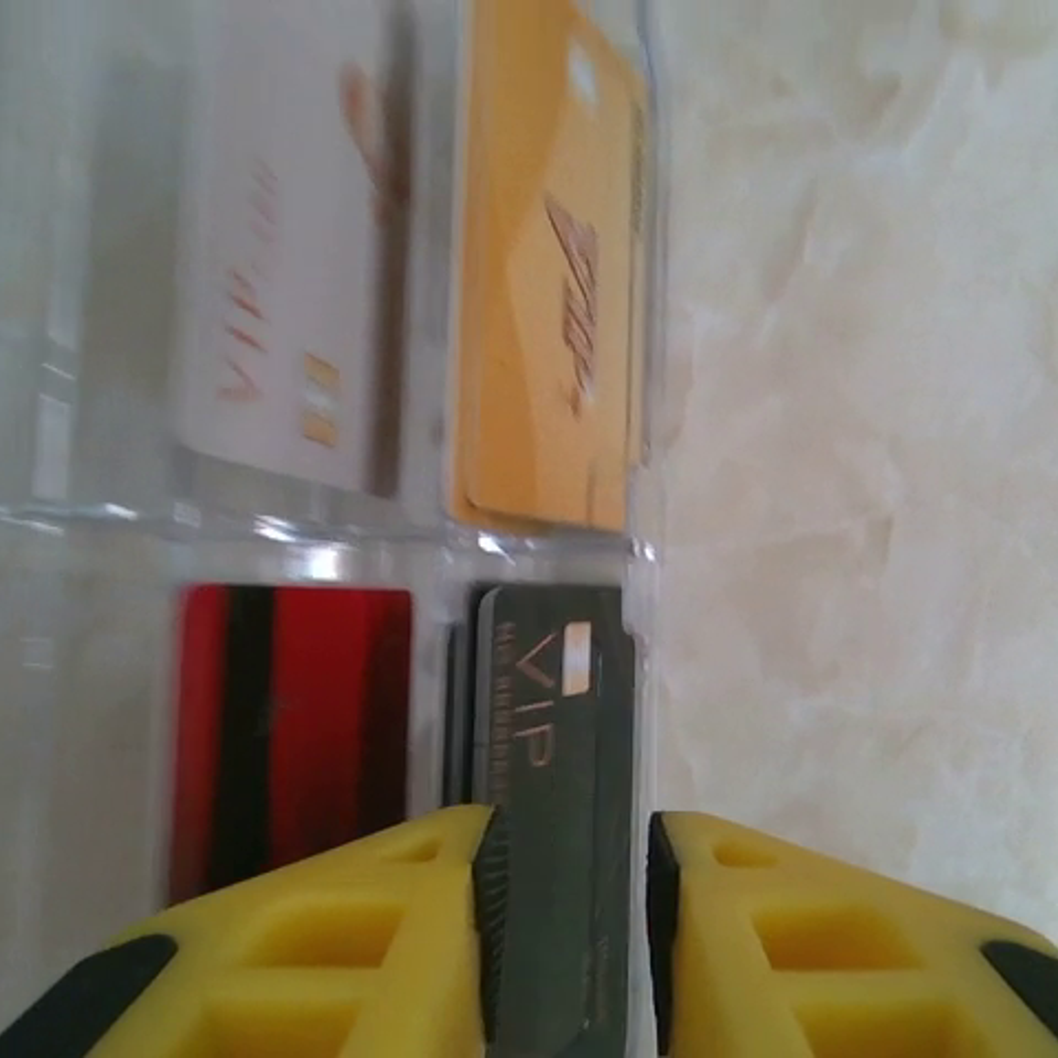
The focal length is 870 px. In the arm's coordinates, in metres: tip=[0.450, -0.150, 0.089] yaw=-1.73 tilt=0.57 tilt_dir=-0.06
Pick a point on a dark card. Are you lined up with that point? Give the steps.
Dark card: at (556, 684)
Going straight down, the gripper lands at: (594, 785)
Error right in the picture ≈ -0.006 m
Error up in the picture ≈ 0.016 m
Picture right, in the arm's axes = (cos(yaw), sin(yaw)) = (cos(-1.73), sin(-1.73)) = (-0.159, -0.987)
Picture up, in the arm's axes = (-sin(yaw), cos(yaw)) = (0.987, -0.159)
Move = error right * picture right + error up * picture up = -0.006 * (-0.159, -0.987) + 0.016 * (0.987, -0.159) = (0.017, 0.003) m
New position = tip + move = (0.450, -0.150) + (0.017, 0.003) = (0.467, -0.147) m
Length of the move = sqrt(0.017^2 + 0.003^2) = 0.017 m
Lined up (within 0.02 m)? 0.017 < 0.02, so yes
